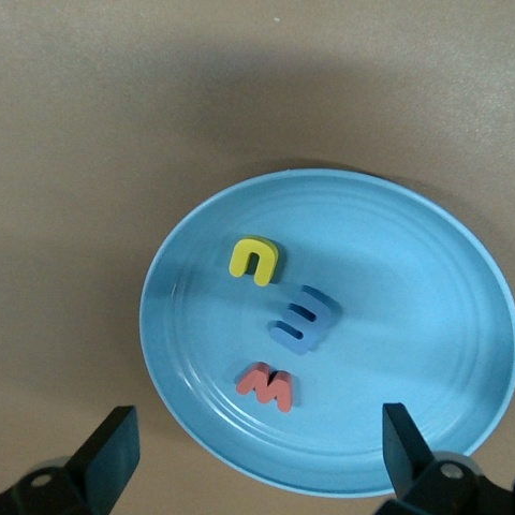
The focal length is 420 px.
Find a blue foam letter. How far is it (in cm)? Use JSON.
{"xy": [307, 320], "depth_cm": 22.5}
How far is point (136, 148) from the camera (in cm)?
22.1
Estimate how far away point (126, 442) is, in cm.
13.7
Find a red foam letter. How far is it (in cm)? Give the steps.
Pixel: (266, 384)
Edges: (243, 375), (293, 395)
Span in pixels = √((293 − 243)² + (395 − 375)²) = 54 px
Actual span ≈ 3.2 cm
Distance from the camera = focal length × actual span / span in pixels = 420 × 3.2 / 54 = 24.9 cm
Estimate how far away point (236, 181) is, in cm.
21.7
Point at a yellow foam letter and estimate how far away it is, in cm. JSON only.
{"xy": [255, 247], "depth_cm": 21.7}
